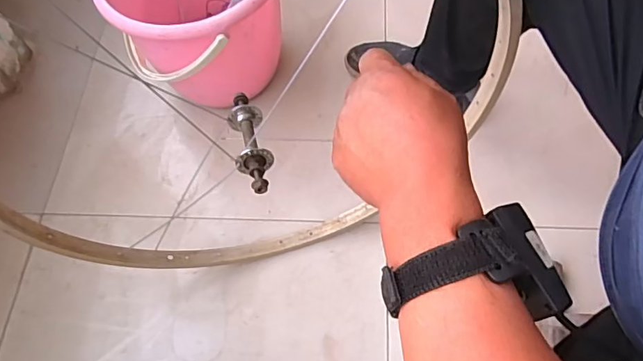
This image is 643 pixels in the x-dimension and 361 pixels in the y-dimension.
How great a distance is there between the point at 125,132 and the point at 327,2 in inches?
18.62

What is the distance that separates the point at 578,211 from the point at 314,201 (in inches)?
16.81

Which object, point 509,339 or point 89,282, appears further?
point 89,282

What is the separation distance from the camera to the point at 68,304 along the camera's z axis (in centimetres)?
73.7

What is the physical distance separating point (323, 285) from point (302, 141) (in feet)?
0.868

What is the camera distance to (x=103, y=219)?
0.799 meters

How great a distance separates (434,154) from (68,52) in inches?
38.09

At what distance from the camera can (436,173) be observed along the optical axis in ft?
0.907

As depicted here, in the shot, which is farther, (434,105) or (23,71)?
(23,71)

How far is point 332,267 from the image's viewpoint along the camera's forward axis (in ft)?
2.481

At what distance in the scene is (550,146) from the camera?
0.802 meters

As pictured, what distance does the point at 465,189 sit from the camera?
0.273m

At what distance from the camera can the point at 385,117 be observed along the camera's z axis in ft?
0.999

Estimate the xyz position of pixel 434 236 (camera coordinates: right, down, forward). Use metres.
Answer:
(0.060, 0.030, 0.254)

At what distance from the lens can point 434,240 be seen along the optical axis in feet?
0.830

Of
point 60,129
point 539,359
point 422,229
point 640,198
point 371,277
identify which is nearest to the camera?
point 539,359

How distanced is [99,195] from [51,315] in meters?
0.206

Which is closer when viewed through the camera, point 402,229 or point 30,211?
point 402,229

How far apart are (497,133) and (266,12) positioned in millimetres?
440

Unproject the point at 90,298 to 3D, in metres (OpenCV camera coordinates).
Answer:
(-0.362, 0.184, 0.742)

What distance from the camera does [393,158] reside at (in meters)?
0.299

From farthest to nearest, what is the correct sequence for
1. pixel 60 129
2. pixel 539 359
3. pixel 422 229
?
pixel 60 129, pixel 422 229, pixel 539 359

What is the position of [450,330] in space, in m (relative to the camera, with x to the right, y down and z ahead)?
(0.063, 0.073, 0.231)
